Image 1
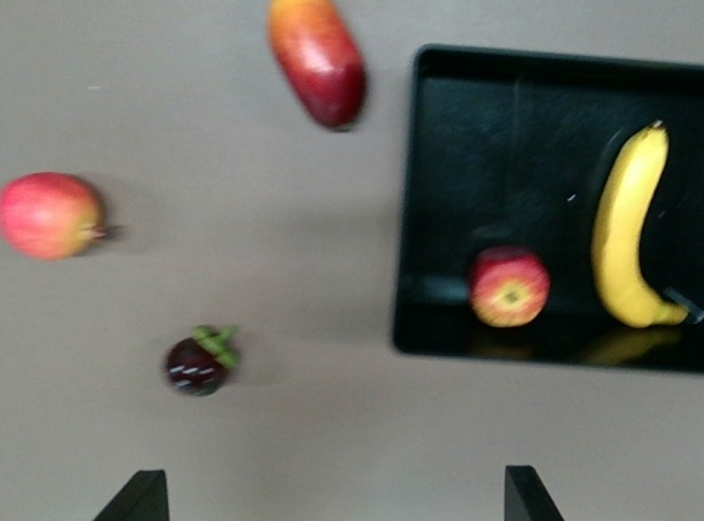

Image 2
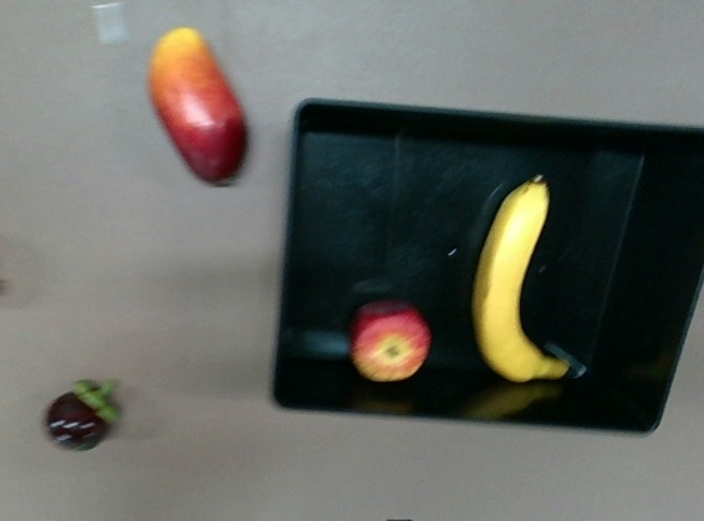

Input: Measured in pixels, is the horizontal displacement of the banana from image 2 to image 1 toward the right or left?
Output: Right
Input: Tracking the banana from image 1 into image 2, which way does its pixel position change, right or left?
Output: Left
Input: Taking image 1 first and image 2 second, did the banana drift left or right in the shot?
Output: Left
